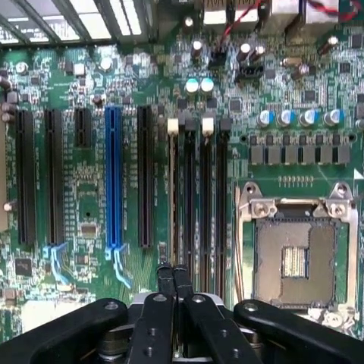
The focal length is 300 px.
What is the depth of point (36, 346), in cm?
7.7
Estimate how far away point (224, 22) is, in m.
0.17
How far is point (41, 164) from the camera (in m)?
0.20
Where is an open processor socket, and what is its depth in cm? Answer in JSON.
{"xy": [297, 258], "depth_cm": 18.9}
